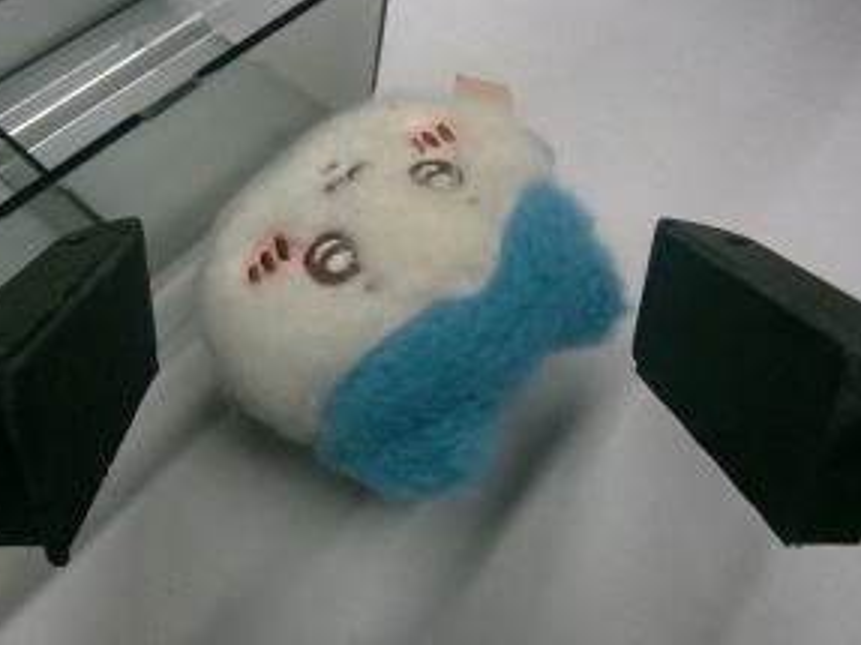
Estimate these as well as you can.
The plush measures 0.06 meters across.
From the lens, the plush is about 0.09 meters away.
